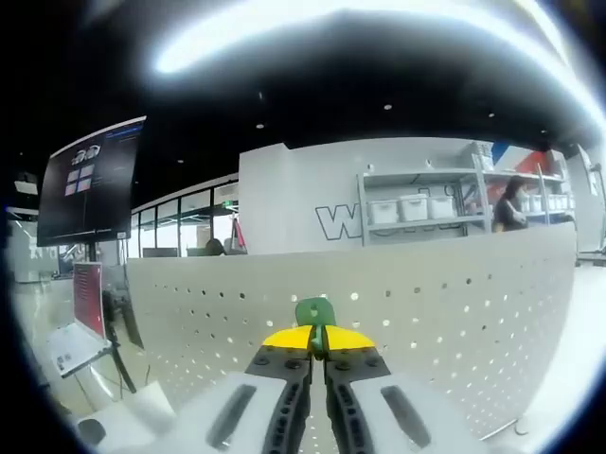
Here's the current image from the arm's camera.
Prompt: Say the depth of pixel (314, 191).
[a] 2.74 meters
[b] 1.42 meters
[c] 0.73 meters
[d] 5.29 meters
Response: a

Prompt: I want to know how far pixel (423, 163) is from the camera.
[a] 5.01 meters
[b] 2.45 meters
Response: b

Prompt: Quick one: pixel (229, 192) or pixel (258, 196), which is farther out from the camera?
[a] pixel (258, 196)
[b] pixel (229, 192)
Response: b

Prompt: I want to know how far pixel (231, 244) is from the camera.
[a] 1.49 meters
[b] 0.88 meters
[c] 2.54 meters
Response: c

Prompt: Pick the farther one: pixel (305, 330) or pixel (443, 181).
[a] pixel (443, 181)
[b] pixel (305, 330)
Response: a

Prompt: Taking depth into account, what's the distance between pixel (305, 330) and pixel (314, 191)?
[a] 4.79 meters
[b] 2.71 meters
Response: b

